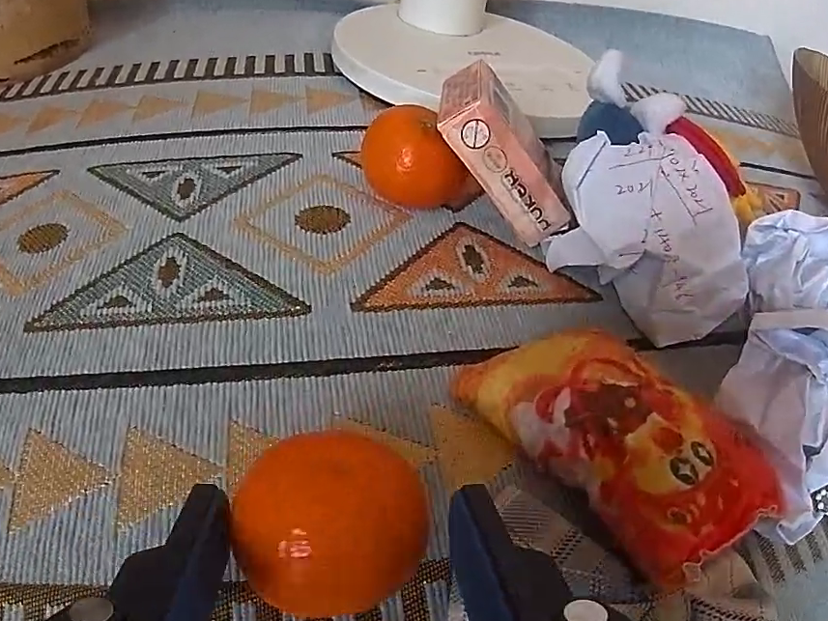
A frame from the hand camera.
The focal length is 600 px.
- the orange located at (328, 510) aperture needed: 38 mm
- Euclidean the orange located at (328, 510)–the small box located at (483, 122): 129 mm
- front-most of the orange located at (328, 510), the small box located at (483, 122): the orange
